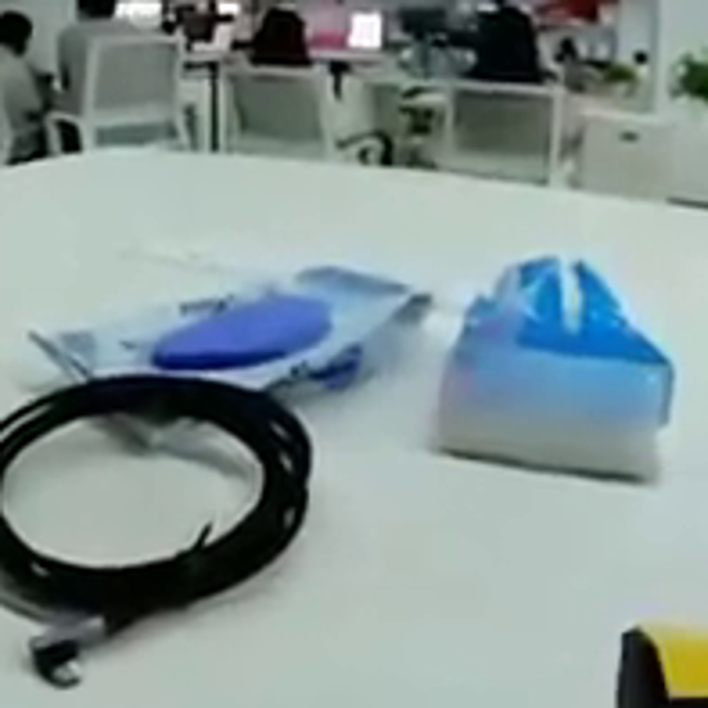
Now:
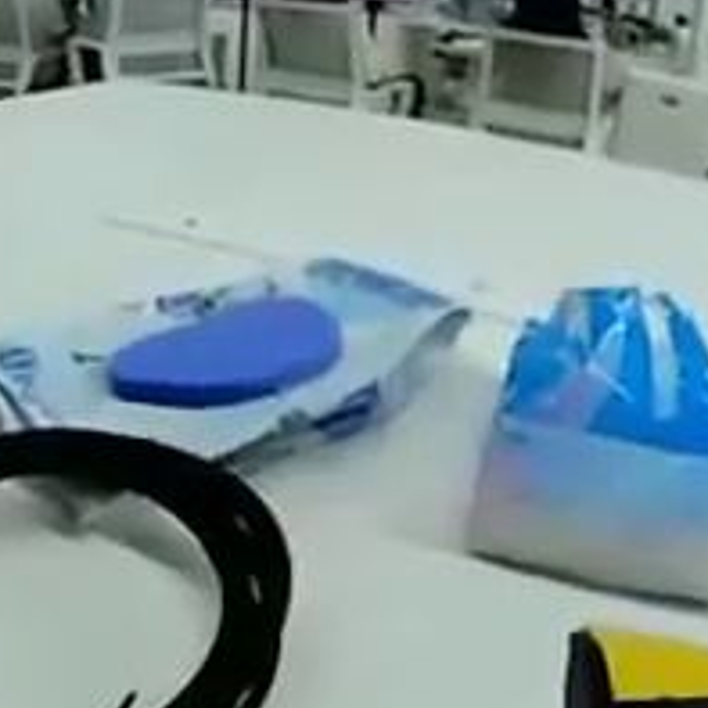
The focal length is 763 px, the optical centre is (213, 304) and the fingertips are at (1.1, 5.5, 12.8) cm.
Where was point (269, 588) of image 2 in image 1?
[296, 461]
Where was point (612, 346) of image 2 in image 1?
[534, 292]
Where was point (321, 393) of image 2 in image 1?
[318, 353]
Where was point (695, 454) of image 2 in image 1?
[600, 358]
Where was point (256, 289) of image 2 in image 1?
[259, 293]
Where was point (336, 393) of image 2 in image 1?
[329, 351]
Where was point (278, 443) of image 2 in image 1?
[287, 390]
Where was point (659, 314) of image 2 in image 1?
[571, 271]
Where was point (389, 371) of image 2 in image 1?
[369, 336]
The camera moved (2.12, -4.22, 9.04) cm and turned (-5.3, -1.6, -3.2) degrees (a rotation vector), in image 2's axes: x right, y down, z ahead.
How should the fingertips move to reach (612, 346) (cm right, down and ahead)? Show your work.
In image 1: (534, 292)
Lens distortion: large, but it has little effect on this depth
Corrected for the turn = (534, 292) rotated by (5.3, 1.6, 3.2) degrees = (563, 239)
Disparity in y = 239 - 346 = -107 px
Pixels from centre = 239 - 304 = -65 px
Depth = (focal length · move down - pixels from centre · move ahead) / disparity = (763 · (-4.22) - (-65) · 9.04) / (-107) = (-3219.86 - (-587.6)) / (-107) = -2632.26 / (-107) = 24.6 cm
Right of the camera ≈ 14.2 cm
Down from the camera ≈ 1.5 cm
Offset = (right, down, depth) - fingertips = (14.2, 1.5, 24.6) - (1.1, 5.5, 12.8) = (13.1, -4.0, 11.8) cm
If I closed now, would that point be between the fingertips? no
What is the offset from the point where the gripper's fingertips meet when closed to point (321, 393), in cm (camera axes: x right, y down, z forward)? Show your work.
In image 1: (318, 353)
Lens distortion: small
Corrected for the turn = (318, 353) rotated by (5.3, 1.6, 3.2) degrees = (339, 289)
Disparity in y = 289 - 393 = -104 px
Pixels from centre = 289 - 304 = -15 px
Depth = (focal length · move down - pixels from centre · move ahead) / disparity = (763 · (-4.22) - (-15) · 9.04) / (-104) = (-3219.86 - (-135.6)) / (-104) = -3084.26 / (-104) = 29.7 cm
Right of the camera = (x - centre x) · depth / focal length = (321 - 213) · 29.7 / 763 = 4.2 cm
Down from the camera = (y - centre y) · depth / focal length = (393 - 304) · 29.7 / 763 = 3.5 cm
Offset = (right, down, depth) - fingertips = (4.2, 3.5, 29.7) - (1.1, 5.5, 12.8) = (3.1, -2.0, 16.9) cm
If I closed now, would that point be between the fingertips? no
